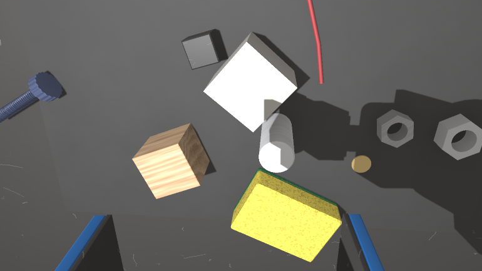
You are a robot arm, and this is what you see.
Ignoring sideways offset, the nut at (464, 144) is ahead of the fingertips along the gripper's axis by 22.1 centimeters.
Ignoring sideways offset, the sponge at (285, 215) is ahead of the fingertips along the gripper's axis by 20.6 centimeters.
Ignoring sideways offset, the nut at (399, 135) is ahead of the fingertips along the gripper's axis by 22.6 centimeters.
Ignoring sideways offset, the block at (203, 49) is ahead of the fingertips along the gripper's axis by 21.5 centimeters.
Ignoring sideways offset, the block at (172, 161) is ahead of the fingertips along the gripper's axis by 19.5 centimeters.
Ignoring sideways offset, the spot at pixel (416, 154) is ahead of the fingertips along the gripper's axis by 23.3 centimeters.
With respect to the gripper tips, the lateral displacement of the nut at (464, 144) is 22.5 centimeters right.
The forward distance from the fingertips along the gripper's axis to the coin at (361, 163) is 23.4 centimeters.
